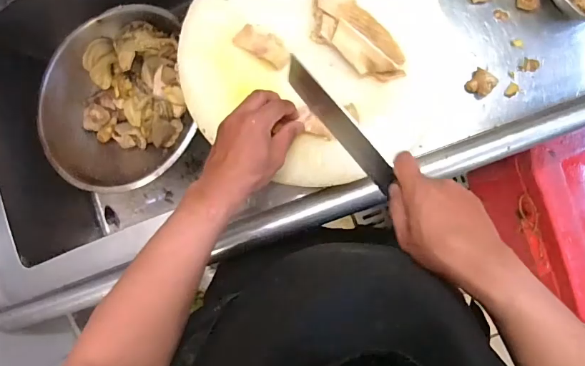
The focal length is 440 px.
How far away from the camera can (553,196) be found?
33.61 inches

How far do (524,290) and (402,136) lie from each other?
0.295 m

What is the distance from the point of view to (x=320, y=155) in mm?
560

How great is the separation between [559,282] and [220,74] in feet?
2.872

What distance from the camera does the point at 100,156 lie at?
883 mm

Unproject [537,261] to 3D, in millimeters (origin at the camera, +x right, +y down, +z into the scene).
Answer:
(576, 181, 917)

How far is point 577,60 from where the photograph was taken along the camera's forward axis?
0.615m

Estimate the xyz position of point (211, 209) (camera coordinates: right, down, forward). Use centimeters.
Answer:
(-8.6, 2.7, 46.3)

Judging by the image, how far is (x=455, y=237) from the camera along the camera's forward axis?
37.9 cm

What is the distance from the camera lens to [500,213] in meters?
1.048

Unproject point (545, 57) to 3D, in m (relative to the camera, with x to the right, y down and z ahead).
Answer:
(0.410, -0.210, 0.618)

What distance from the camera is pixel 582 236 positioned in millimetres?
838

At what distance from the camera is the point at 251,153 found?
482 millimetres

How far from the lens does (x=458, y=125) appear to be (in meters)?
0.622
